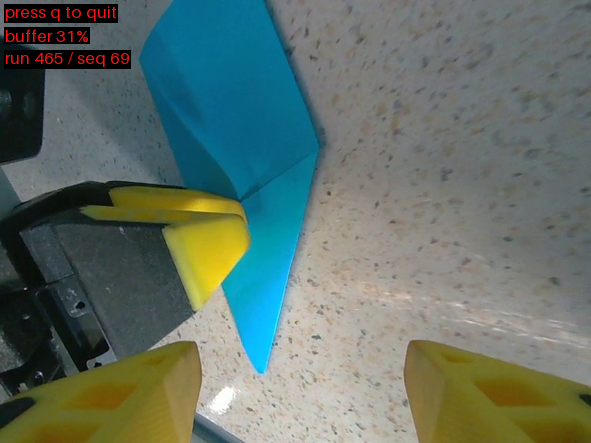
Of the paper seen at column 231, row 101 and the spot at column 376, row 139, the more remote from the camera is the paper seen at column 231, row 101.
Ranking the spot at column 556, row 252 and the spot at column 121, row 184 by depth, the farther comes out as the spot at column 121, row 184.
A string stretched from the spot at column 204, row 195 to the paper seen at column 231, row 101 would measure 4.7 centimeters.
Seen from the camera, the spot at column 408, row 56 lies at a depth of 12.2 centimeters.
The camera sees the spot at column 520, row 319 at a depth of 11.9 centimeters.
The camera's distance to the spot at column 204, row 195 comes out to 18.0 centimeters.
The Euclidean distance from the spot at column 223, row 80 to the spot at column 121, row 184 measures 7.3 centimeters.
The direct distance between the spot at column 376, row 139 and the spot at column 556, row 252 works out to 6.9 centimeters.
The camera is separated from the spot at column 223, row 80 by 17.4 centimeters.
